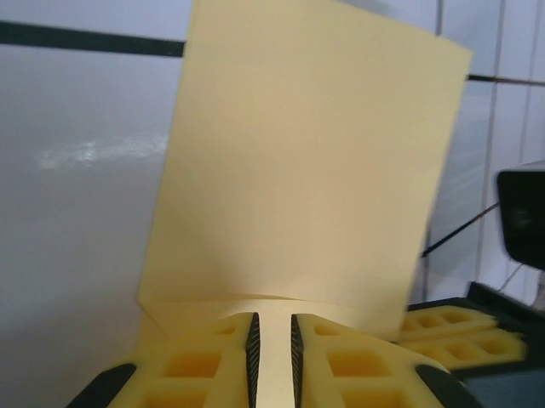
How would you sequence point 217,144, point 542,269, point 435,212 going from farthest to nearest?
point 435,212, point 542,269, point 217,144

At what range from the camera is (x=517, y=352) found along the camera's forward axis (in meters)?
0.109

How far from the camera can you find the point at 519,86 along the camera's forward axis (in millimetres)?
280

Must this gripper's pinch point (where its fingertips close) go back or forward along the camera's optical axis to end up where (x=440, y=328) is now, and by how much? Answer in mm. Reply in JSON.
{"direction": "forward", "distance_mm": 35}

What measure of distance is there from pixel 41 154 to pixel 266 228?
0.062m

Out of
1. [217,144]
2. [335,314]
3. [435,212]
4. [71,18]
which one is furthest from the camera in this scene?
[435,212]

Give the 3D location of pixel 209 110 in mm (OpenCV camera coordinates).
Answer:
(-16, -25, 89)

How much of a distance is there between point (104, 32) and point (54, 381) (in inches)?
3.01

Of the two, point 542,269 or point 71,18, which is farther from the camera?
point 542,269

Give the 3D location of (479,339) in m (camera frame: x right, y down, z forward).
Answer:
(0.075, 0.048, 0.119)

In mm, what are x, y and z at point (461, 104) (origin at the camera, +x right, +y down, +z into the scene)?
(116, -62, 204)

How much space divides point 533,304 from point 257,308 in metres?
0.544

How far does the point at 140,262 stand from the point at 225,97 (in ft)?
0.159

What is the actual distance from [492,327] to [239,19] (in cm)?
14.0

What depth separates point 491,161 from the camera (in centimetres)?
25.9

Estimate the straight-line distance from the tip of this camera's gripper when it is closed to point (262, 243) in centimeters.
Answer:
2.6

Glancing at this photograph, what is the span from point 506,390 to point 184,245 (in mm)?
103

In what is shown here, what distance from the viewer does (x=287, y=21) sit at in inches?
3.85

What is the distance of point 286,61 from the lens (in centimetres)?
10.0

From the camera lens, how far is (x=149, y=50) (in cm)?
7.7

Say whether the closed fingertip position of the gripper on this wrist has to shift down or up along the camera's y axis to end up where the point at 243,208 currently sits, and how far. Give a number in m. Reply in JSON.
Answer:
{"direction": "up", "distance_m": 0.033}

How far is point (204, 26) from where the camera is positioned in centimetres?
8.5

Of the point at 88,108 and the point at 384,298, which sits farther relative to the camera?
the point at 384,298

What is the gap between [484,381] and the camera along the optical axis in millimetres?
98

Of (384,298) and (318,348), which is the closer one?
(318,348)

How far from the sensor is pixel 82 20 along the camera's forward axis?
0.067 meters

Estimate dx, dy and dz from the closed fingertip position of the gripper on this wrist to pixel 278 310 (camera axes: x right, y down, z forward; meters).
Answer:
(0.001, 0.002, 0.022)
